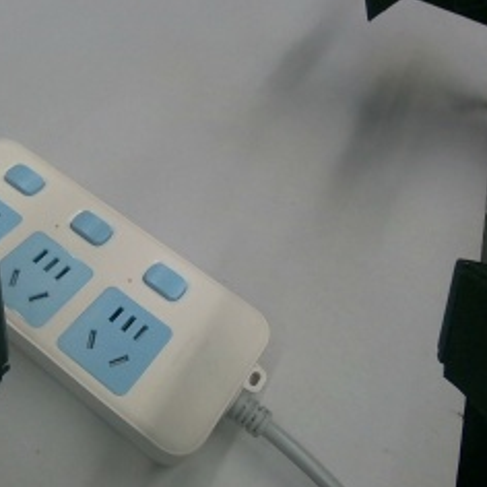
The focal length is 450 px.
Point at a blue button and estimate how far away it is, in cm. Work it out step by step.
Pixel: (168, 283)
Endpoints: (151, 267), (180, 296)
Size in pixels = sqrt((180 - 151)^2 + (296 - 267)^2) = 41 px
Real size: about 1.8 cm
Distance from the camera = focal length * real size / size in pixels = 450 * 1.8 / 41 = 19.8 cm
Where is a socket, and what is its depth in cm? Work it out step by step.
Pixel: (116, 337)
Endpoints: (83, 312), (147, 365)
Size in pixels = sqrt((147 - 83)^2 + (365 - 312)^2) = 83 px
Real size: about 3.3 cm
Distance from the camera = focal length * real size / size in pixels = 450 * 3.3 / 83 = 17.9 cm
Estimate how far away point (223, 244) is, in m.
0.247
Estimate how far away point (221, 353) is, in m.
0.181
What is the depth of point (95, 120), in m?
0.286
